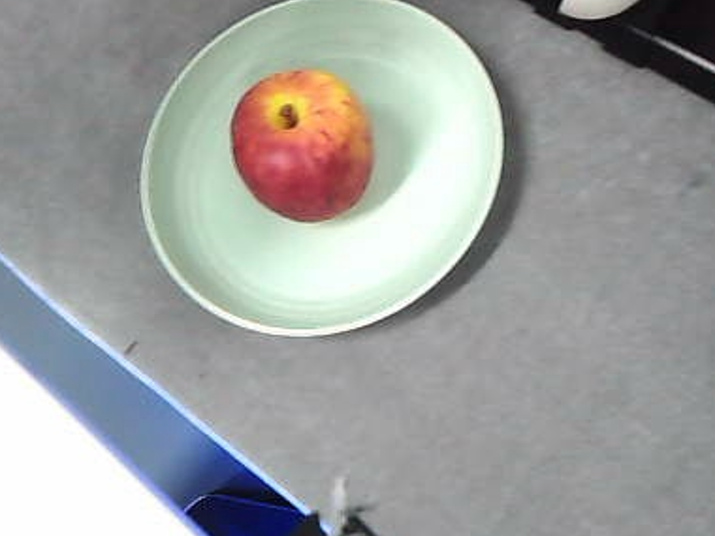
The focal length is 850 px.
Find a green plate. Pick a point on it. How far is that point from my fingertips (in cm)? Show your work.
Where the fingertips would meet: pixel (334, 535), depth ≈ 13.4 cm
Green plate: pixel (433, 149), depth ≈ 46.2 cm
Forward = object depth - fingertip depth = 46.2 - 13.4 = 32.8 cm
Right of the fingertips ≈ 5.4 cm
Down from the fingertips ≈ -14.7 cm
Straight-line distance = √(forward² + right² + down²) = √(32.8² + 5.4² + (-14.7)²) = 36.3 cm
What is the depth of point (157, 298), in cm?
48.1
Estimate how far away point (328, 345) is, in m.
0.456
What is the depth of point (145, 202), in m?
0.467
